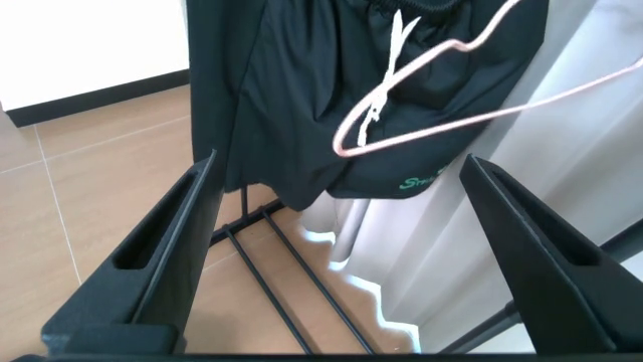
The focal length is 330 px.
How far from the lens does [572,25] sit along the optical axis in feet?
1.323

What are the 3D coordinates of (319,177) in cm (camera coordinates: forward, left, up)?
(54.3, -0.1, 0.4)

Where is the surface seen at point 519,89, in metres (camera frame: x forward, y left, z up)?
(0.480, -0.300, 0.134)

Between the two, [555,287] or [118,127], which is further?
[118,127]

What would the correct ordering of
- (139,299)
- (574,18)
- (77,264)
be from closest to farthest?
1. (139,299)
2. (574,18)
3. (77,264)

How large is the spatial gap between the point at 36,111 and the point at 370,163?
170.3cm

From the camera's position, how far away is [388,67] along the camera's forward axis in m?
0.420

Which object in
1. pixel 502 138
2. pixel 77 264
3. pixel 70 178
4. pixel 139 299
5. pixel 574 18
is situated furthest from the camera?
pixel 70 178

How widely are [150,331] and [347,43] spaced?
396 mm

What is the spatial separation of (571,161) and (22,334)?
1420 millimetres

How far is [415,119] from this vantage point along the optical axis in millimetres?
460

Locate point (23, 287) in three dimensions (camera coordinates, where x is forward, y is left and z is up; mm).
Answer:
(1019, 947, -345)

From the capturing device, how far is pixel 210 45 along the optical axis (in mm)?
401

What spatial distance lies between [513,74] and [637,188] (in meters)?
0.209

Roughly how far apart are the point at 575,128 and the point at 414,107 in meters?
0.232

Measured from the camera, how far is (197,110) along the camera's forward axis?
46.5 centimetres

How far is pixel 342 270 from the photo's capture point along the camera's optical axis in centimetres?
122.6

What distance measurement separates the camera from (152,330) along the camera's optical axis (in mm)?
79

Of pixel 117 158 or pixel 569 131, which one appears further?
pixel 117 158

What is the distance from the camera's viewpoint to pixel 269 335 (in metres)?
1.038

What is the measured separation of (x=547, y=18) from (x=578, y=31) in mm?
43

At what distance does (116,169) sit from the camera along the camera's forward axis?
138.2 centimetres

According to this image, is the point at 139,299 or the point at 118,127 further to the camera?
the point at 118,127
